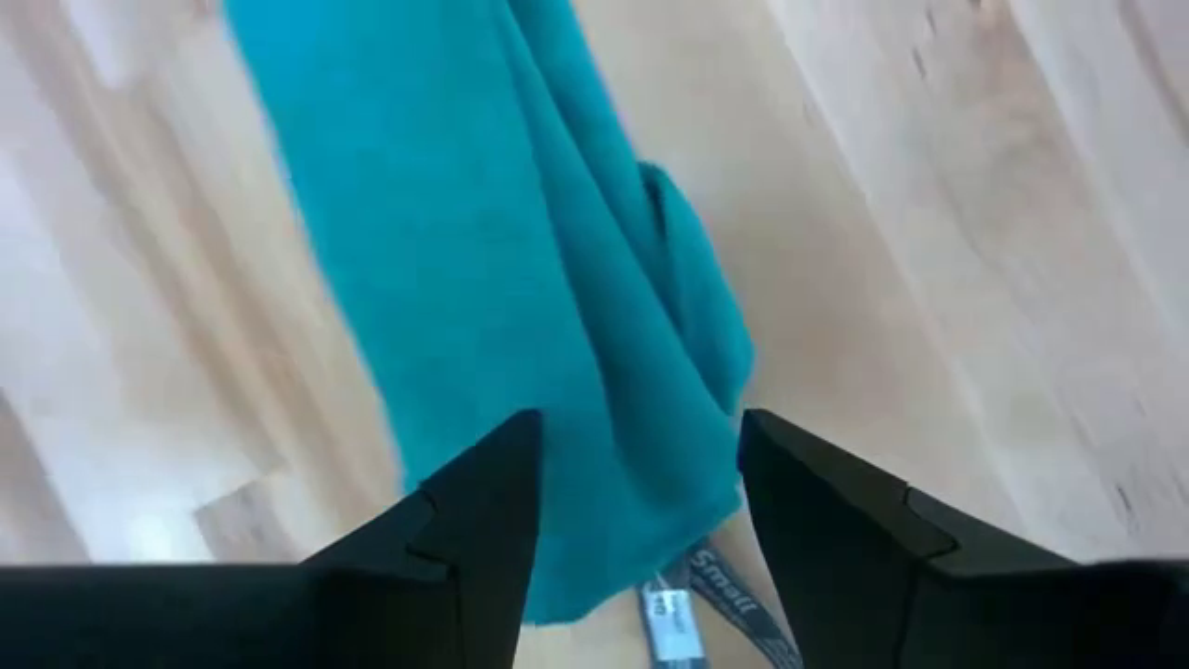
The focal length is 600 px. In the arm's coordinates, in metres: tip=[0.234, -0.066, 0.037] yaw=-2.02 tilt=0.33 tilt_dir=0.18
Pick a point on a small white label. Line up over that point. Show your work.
Small white label: at (680, 604)
Going straight down, the gripper lands at: (670, 391)
Error right in the picture ≈ 0.004 m
Error up in the picture ≈ -0.058 m
Picture right, in the arm's axes = (cos(yaw), sin(yaw)) = (cos(-2.02), sin(-2.02)) = (-0.434, -0.901)
Picture up, in the arm's axes = (-sin(yaw), cos(yaw)) = (0.901, -0.434)
Move = error right × picture right + error up × picture up = 0.004 × (-0.434, -0.901) + (-0.058) × (0.901, -0.434) = (-0.054, 0.022) m
New position = tip + move = (0.234, -0.066) + (-0.054, 0.022) = (0.180, -0.044) m
Distance to move = √((-0.054)² + 0.022²) = 0.058 m
Already lined up (within 0.02 m)? 0.058 ≥ 0.02, so no
